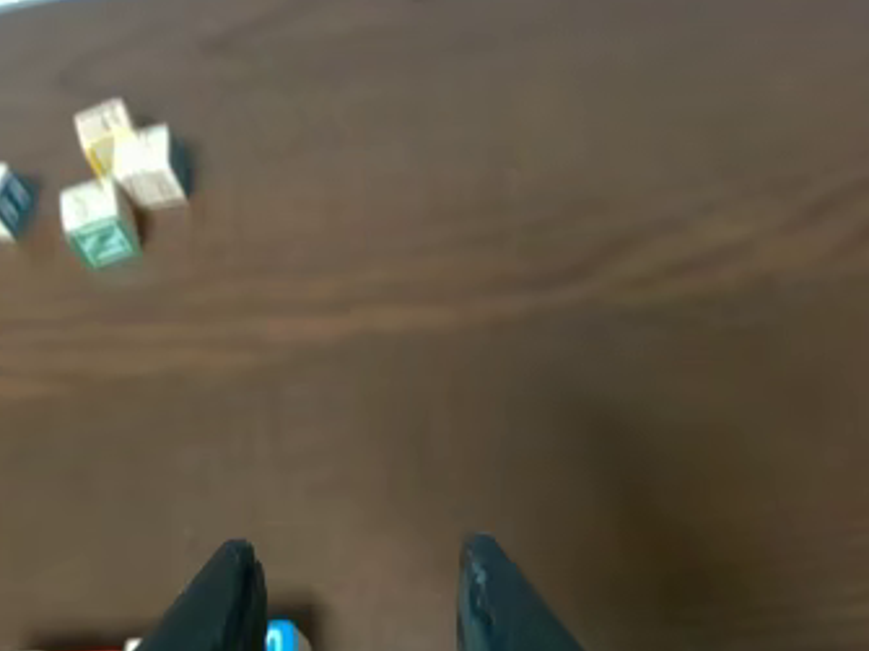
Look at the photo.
Trimming one side off the image so that the green-marked cube at [99, 224] stays in, which side goes, the right or left? Right
In photo terms, if a rope tied to the green-marked cube at [99, 224] is pulled rightwards, does the green-marked cube at [99, 224] move away from the centre or toward the centre? Toward the centre
